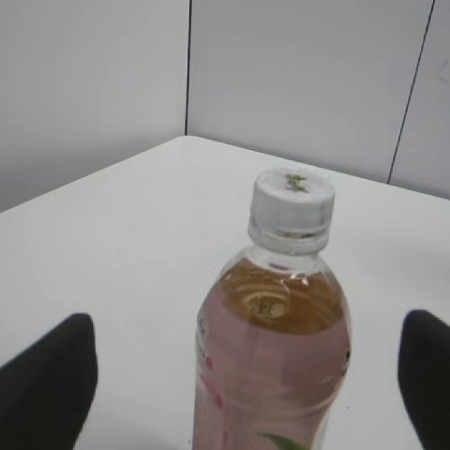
Question: what move in the camera's directions, left/right, up/down and forward/back, gets the bottle located at column 274, row 322 to where the white cap located at column 292, row 201 is?
[1] right by 6 millimeters / up by 41 millimeters / back by 6 millimeters [2] right by 6 millimeters / down by 41 millimeters / back by 6 millimeters
Answer: [1] right by 6 millimeters / up by 41 millimeters / back by 6 millimeters

Question: With the gripper camera view in mind, would the white cap located at column 292, row 201 be wider than 50 millimeters?
[1] Yes [2] No
Answer: [2] No

